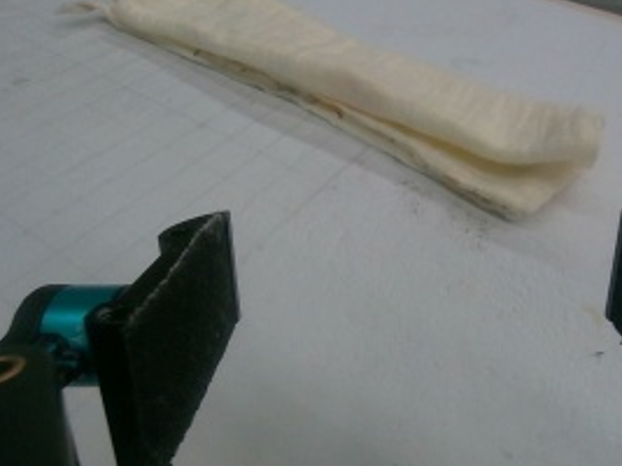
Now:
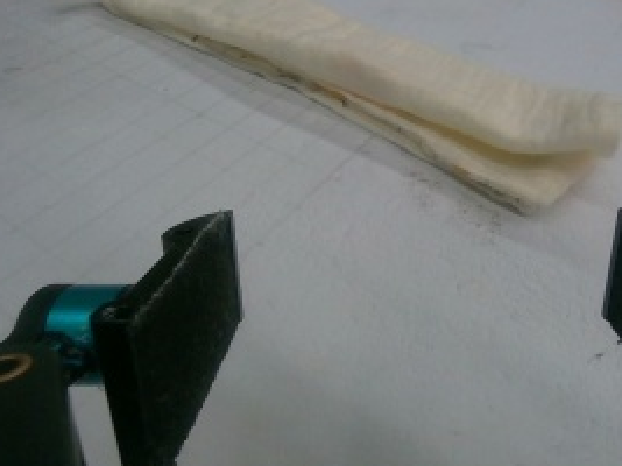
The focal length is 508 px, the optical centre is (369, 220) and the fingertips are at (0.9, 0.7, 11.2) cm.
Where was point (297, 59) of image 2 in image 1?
[295, 73]
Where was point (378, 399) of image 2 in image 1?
[372, 392]
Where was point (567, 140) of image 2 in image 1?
[550, 151]
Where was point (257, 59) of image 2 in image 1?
[256, 73]
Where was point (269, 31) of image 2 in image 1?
[268, 46]
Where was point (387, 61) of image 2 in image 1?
[381, 76]
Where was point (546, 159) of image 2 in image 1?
[531, 169]
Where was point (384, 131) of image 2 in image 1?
[378, 142]
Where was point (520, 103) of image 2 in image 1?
[507, 116]
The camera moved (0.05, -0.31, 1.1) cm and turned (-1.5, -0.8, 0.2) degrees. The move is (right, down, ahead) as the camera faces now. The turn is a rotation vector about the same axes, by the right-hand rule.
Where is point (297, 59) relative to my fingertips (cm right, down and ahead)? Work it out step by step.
In image 1: (295, 73)
Lens distortion: small
Corrected for the turn = (295, 73) rotated by (1.5, 0.8, -0.2) degrees = (301, 59)
Disparity in x = 301 − 297 = 4 px, too small to triangulate
Depth ≈ 25.2 cm
Right of the camera = (x − centre x) × depth / focal length = (297 − 369) × 25.2 / 508 = -3.6 cm
Down from the camera = (y − centre y) × depth / focal length = (59 − 220) × 25.2 / 508 = -8.0 cm
Offset = (right, down, depth) − fingertips = (-3.6, -8.0, 25.2) − (0.9, 0.7, 11.2) = (-4.5, -8.7, 14.0) cm
If I closed now, would that point be between the fingertips? no
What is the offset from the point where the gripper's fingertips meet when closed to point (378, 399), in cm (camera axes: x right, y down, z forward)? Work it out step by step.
In image 1: (372, 392)
Lens distortion: small
Corrected for the turn = (372, 392) rotated by (1.5, 0.8, -0.2) degrees = (380, 377)
Disparity in y = 377 − 399 = -22 px
Pixels from centre = 377 − 220 = 157 px
Depth = (focal length × move down − pixels from centre × move ahead) / disparity = (508 × (-0.31) − 157 × 1.1) / (-22) = (-157.48 − 172.7) / (-22) = -330.18 / (-22) = 15.0 cm
Right of the camera = (x − centre x) × depth / focal length = (378 − 369) × 15.0 / 508 = 0.3 cm
Down from the camera = (y − centre y) × depth / focal length = (399 − 220) × 15.0 / 508 = 5.3 cm
Offset = (right, down, depth) − fingertips = (0.3, 5.3, 15.0) − (0.9, 0.7, 11.2) = (-0.6, 4.6, 3.8) cm
If I closed now, would that point be between the fingertips? no
